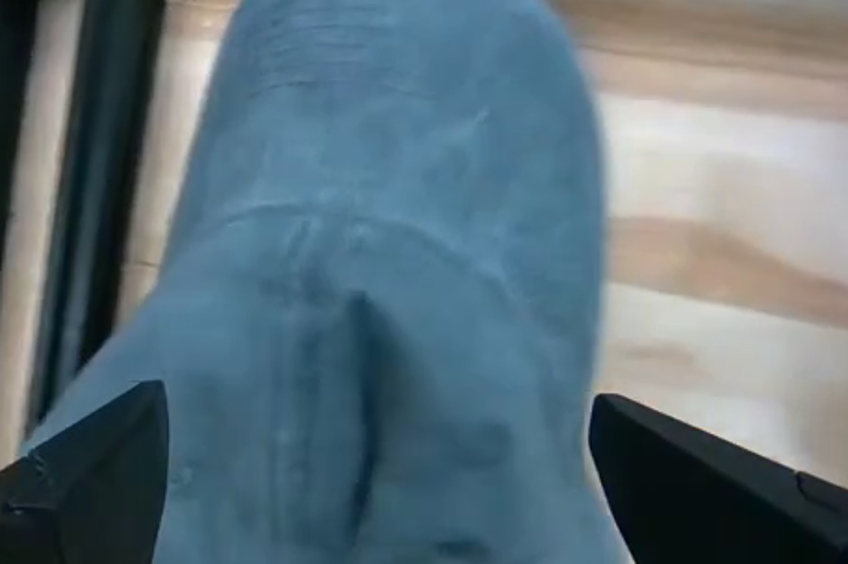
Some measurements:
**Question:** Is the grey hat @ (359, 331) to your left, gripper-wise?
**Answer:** yes

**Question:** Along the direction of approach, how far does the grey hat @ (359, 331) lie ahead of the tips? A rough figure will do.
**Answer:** 3 cm

